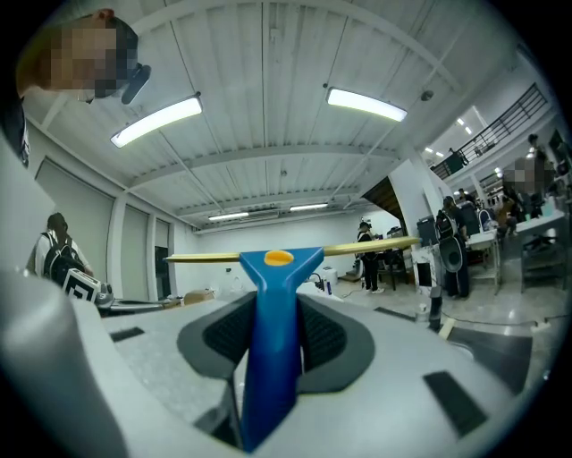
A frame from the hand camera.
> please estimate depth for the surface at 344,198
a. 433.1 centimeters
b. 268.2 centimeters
a.
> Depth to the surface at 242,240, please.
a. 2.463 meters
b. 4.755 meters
b.
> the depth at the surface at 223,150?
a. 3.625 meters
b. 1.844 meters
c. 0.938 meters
b.
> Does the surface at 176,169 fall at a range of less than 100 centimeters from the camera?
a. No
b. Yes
a.
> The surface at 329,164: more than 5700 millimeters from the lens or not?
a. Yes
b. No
b.
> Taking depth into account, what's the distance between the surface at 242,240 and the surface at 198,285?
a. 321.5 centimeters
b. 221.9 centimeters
b.
